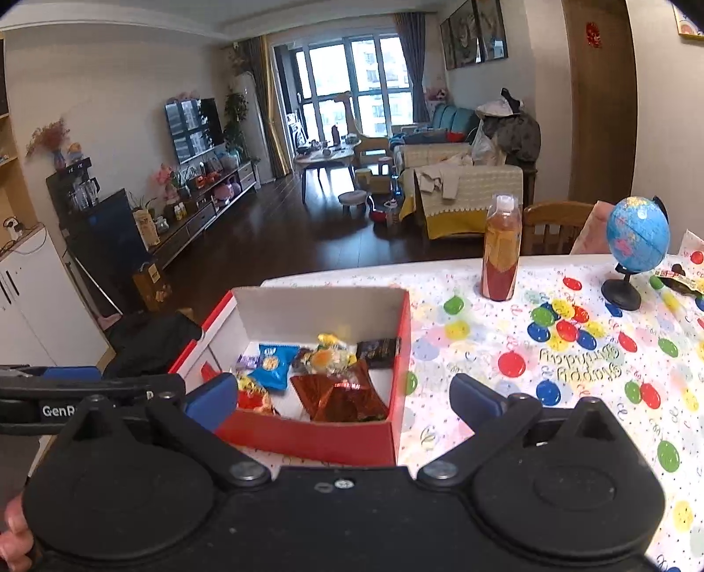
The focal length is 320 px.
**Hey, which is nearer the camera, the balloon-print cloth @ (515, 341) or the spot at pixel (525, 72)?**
The balloon-print cloth @ (515, 341).

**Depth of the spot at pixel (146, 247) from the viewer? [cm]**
Approximately 222.1 cm.

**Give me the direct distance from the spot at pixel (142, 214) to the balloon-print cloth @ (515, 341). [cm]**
263.0 cm

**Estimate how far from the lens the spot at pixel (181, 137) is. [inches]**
I'd say 118.1 in.

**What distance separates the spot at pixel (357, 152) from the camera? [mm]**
It's roughly 4086 mm from the lens.

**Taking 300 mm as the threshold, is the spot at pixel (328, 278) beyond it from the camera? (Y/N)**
Y

